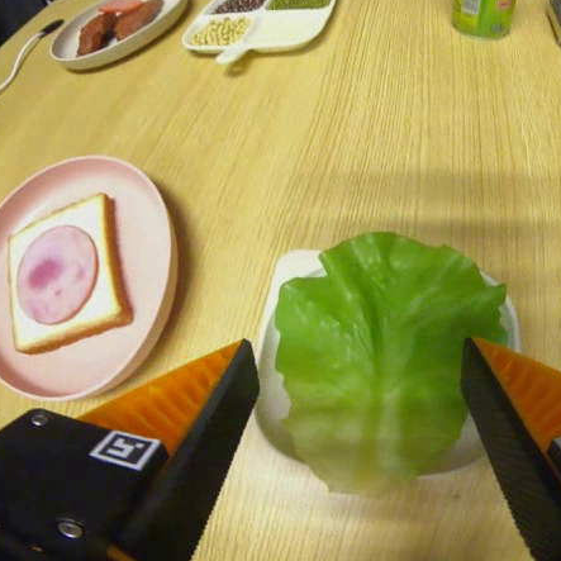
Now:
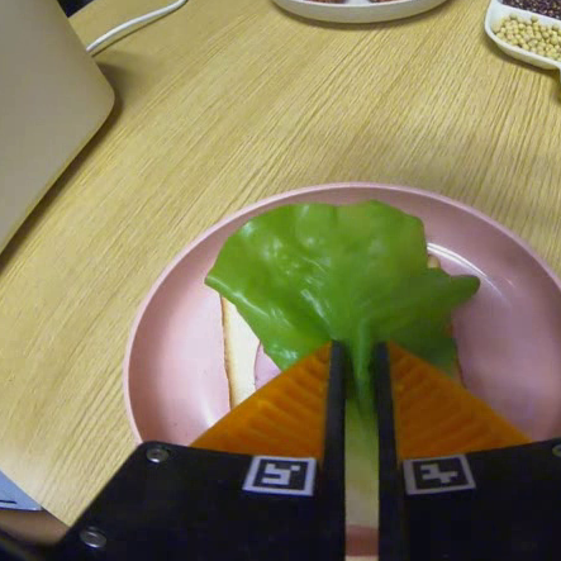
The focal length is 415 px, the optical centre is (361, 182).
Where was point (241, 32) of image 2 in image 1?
[44, 90]
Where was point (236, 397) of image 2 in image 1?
[16, 298]
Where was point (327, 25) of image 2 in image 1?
[92, 70]
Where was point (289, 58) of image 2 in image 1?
[67, 100]
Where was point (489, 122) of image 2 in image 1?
[172, 104]
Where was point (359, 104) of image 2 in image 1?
[96, 118]
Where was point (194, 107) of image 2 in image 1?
[13, 147]
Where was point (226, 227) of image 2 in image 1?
[8, 204]
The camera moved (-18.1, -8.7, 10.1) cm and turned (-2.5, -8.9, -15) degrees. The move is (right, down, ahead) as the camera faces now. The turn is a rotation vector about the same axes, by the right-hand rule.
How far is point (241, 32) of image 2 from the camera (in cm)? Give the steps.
In image 1: (44, 90)
Lens distortion: too large to triangulate
Estimated depth ≈ 35.6 cm
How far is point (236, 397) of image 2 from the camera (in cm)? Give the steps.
In image 1: (16, 298)
Lens distortion: too large to triangulate
Estimated depth ≈ 15.9 cm
